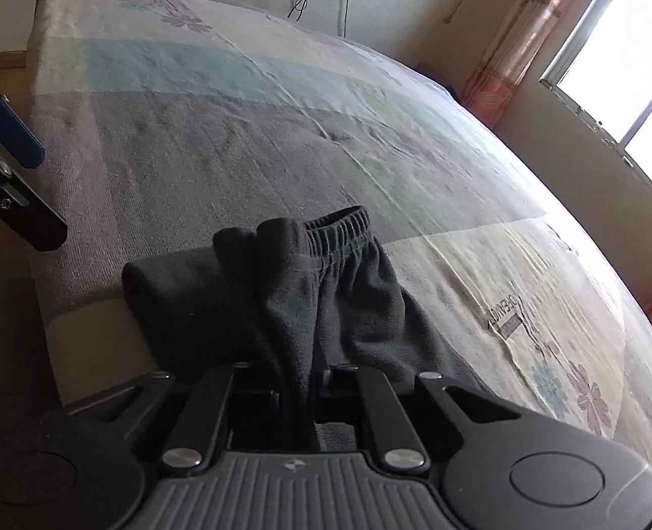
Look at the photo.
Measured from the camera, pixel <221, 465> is 54 millimeters away.
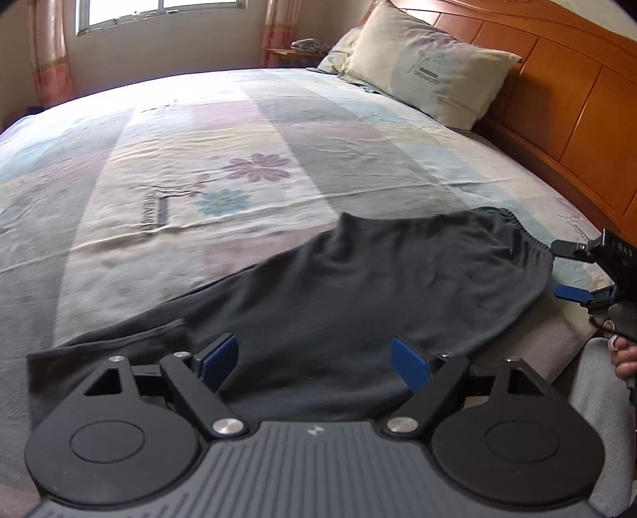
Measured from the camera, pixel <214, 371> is 112 millimeters away.
